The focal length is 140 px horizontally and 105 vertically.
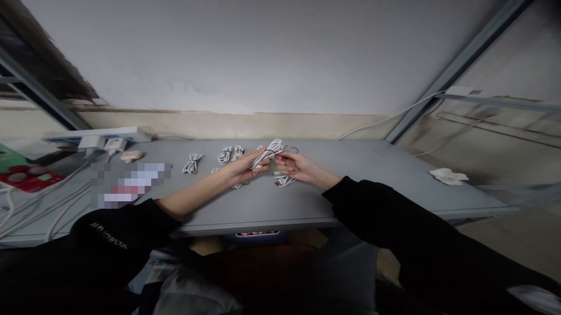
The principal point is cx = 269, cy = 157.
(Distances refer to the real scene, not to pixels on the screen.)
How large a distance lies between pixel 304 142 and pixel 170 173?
454 mm

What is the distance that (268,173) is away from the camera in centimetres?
35.7

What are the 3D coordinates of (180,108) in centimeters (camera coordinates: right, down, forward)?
(-28.6, -21.1, 44.5)

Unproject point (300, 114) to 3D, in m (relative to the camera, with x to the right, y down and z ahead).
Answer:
(0.111, -0.206, 0.496)

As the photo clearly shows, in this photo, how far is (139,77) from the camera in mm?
374

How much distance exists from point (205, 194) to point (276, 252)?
1.762 ft

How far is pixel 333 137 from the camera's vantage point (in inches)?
22.25

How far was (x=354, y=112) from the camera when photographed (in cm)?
50.1

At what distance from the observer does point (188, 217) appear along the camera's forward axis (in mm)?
240

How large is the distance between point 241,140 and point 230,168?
0.316m

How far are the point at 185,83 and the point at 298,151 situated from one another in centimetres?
43.4

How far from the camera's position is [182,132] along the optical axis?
499 mm

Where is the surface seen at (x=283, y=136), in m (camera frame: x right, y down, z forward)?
(0.056, -0.113, 0.543)

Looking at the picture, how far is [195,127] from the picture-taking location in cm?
49.2

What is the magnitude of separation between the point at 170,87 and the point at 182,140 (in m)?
0.220

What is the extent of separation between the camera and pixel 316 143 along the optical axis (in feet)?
1.759

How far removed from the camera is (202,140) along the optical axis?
52.4 centimetres
